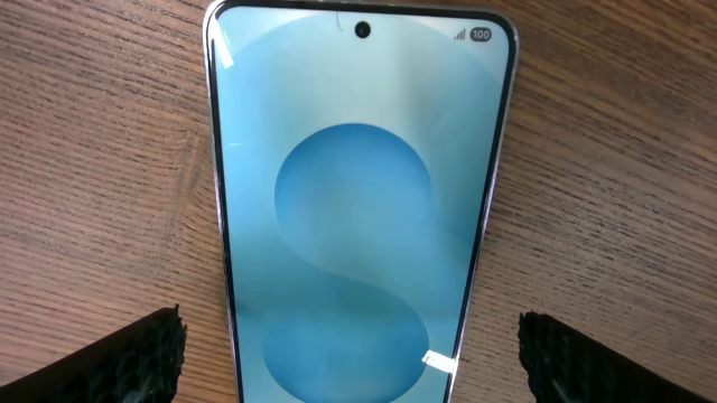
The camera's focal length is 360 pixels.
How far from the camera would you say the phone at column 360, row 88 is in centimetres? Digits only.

8.6

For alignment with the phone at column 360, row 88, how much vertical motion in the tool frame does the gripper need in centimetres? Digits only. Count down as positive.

-5.8

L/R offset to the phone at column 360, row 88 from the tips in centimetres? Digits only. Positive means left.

-0.1

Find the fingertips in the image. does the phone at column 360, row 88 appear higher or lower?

higher

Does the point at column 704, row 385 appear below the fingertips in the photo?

yes

